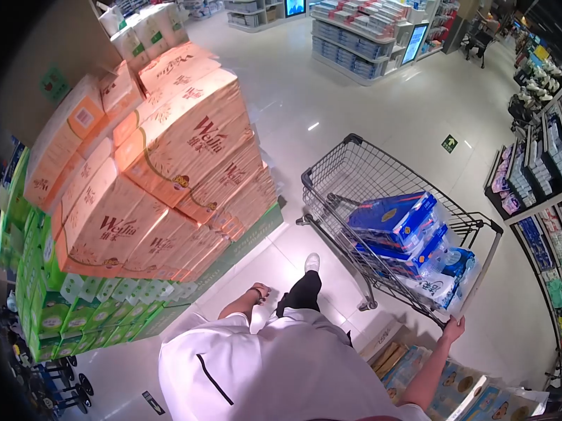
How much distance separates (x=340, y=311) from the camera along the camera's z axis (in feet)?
4.47

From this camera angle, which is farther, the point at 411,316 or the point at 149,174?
the point at 411,316

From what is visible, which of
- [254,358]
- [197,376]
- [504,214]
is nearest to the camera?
[197,376]

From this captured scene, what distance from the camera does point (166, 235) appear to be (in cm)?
65.7

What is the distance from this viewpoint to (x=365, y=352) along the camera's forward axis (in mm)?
1181

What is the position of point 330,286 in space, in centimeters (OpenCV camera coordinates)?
(33.6, 52.3, 139.8)

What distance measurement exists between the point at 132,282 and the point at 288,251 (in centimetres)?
109.1

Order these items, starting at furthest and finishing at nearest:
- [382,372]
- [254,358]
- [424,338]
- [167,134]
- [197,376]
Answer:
[424,338] > [382,372] > [167,134] > [254,358] > [197,376]

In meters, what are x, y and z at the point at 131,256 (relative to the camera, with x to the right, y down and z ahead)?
(-0.489, 0.141, 0.568)

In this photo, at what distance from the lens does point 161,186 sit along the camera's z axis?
0.50 m

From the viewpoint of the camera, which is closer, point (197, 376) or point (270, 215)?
point (197, 376)

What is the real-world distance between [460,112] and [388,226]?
2.32 meters

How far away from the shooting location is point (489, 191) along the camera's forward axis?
55.19 inches

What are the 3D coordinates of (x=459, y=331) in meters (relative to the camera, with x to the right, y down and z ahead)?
(0.565, 0.388, 0.430)

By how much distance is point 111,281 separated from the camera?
552 mm

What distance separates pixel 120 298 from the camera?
65.6 centimetres

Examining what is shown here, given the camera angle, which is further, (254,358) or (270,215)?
(270,215)

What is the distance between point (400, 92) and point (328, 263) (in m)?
2.10

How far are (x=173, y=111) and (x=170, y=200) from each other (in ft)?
0.85

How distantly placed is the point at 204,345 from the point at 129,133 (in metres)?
0.47

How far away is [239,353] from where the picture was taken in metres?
0.23

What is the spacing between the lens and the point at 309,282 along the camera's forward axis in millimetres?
1357

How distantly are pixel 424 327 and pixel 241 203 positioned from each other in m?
1.67
